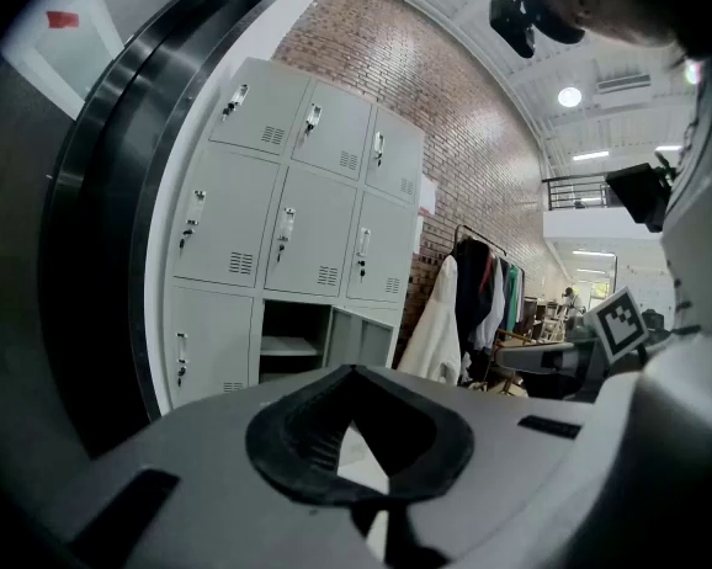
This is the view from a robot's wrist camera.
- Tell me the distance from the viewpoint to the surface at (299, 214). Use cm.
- 57.2 centimeters
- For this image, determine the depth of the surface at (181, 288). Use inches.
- 16.9 inches
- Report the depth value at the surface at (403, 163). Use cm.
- 73.9 centimeters
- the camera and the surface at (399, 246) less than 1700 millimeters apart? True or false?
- True
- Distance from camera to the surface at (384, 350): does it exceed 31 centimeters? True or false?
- True
